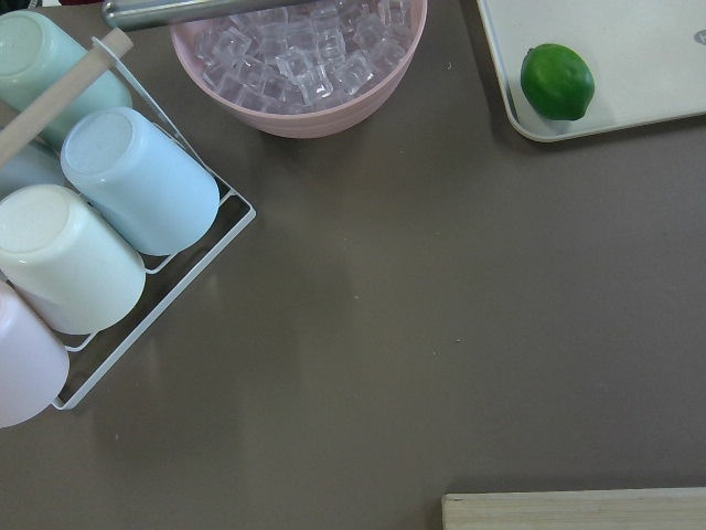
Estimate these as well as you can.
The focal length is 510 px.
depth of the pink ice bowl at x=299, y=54 approx. 41.7 centimetres
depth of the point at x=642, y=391 approx. 40.2 centimetres
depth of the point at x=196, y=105 approx. 48.8 centimetres
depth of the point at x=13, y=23 approx. 32.5 centimetres
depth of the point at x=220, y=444 approx. 41.1 centimetres
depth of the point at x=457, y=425 approx. 40.4 centimetres
